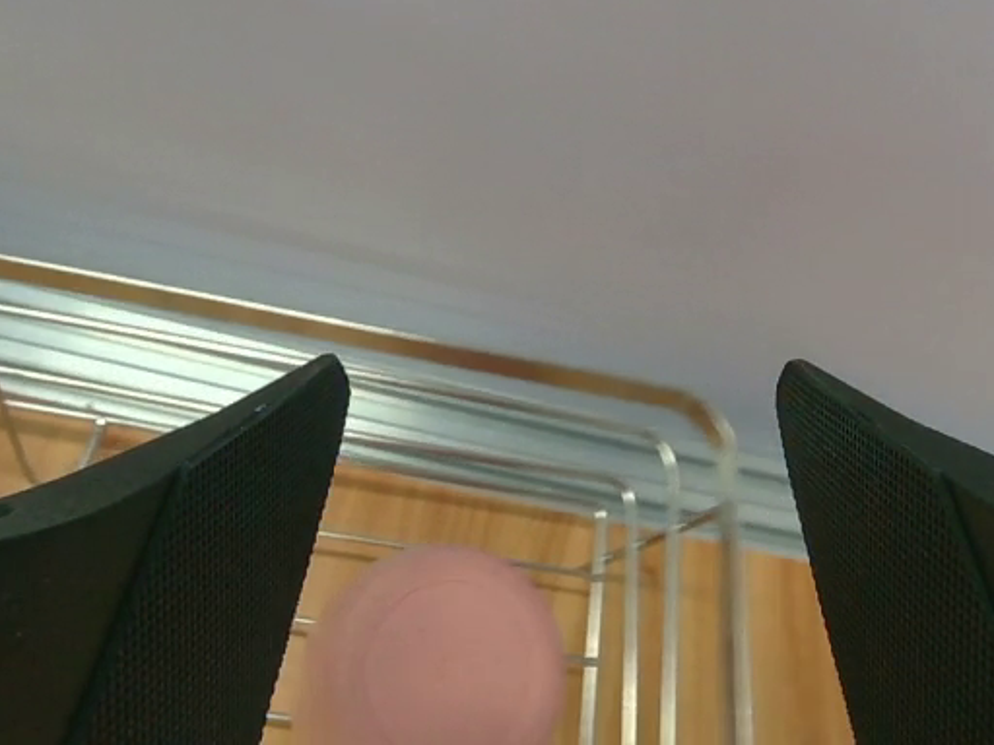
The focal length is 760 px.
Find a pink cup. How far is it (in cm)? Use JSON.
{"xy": [439, 639], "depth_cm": 16.5}
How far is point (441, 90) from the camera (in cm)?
23.1
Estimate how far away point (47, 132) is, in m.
0.275
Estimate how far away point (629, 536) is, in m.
0.322
